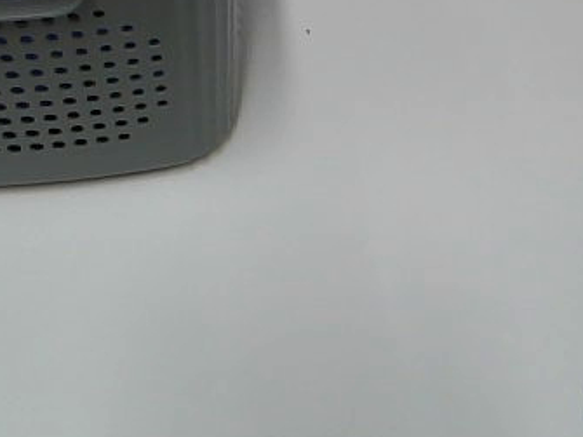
Camera-to-point 559,30 range (millimeters)? Format: JSON
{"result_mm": 521}
How far is point 307,354 away from point 559,30 (millimeters)? Format: JSON
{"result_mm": 266}
Q: distance between point 42,366 and point 183,263 (millimeters)? Format: JSON
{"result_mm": 79}
Guess how far point 140,422 is from the lens. [millimeters] Format: JSON
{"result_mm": 379}
What's the distance to point 307,354 from the camera position (millimeters)? Format: JSON
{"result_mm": 397}
distance from camera to point 354,343 (millimeters)? Format: JSON
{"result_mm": 400}
Let me know the depth of point 495,403. [millimeters] Format: JSON
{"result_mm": 385}
Report the depth value at point 42,366. [millimeters] Format: JSON
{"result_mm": 393}
